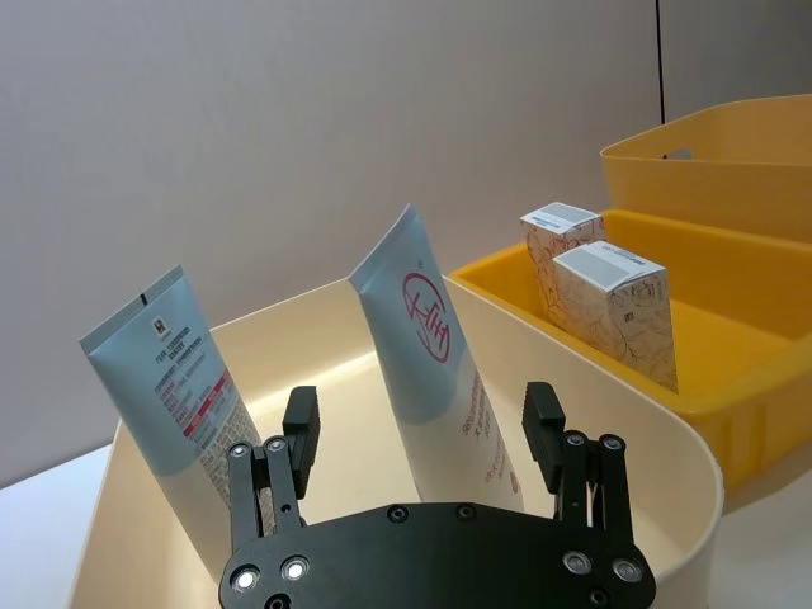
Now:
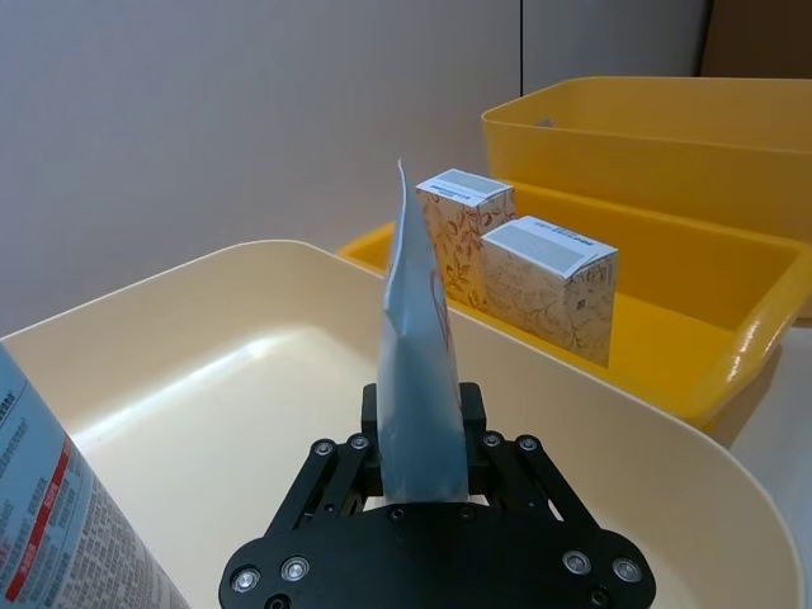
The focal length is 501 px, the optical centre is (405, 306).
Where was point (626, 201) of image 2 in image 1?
[734, 226]
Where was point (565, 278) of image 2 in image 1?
[606, 292]
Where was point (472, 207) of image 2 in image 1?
[559, 234]
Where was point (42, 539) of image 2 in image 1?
[204, 415]
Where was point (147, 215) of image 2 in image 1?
[315, 244]
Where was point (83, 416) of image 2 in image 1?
[261, 389]
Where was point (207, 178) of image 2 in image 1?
[359, 216]
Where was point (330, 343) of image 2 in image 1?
hidden
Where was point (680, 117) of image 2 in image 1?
out of view
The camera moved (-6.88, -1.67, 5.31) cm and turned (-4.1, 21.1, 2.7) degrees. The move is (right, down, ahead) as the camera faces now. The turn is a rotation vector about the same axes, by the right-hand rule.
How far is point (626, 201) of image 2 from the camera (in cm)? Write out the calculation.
Same point in image 1: (734, 226)
Lens distortion: small
Corrected for the turn = (734, 226) rotated by (4.1, -21.1, -2.7) degrees = (512, 193)
Shift in x = 512 - 626 = -114 px
Pixels from centre = 512 - 405 = 107 px
Depth = (focal length * move right - pixels from centre * move ahead) / shift = (501 * (-6.88) - 107 * 5.31) / (-114) = (-3446.88 - 568.17) / (-114) = -4015.05 / (-114) = 35.2 cm
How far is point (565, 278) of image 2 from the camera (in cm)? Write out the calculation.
Same point in image 1: (606, 292)
Lens distortion: small
Corrected for the turn = (606, 292) rotated by (4.1, -21.1, -2.7) degrees = (410, 253)
Shift in x = 410 - 565 = -155 px
Pixels from centre = 410 - 405 = 5 px
Depth = (focal length * move right - pixels from centre * move ahead) / shift = (501 * (-6.88) - 5 * 5.31) / (-155) = (-3446.88 - 26.55) / (-155) = -3473.43 / (-155) = 22.4 cm
